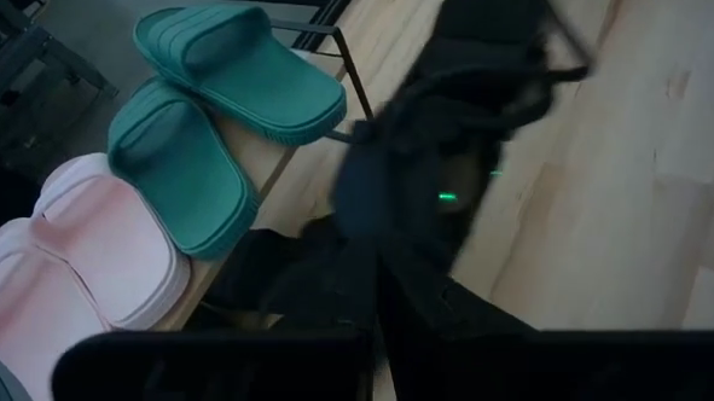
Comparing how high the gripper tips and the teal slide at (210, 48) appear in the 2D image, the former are lower.
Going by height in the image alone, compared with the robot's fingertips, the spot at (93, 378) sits lower.
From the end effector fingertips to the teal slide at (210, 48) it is 322 millimetres.
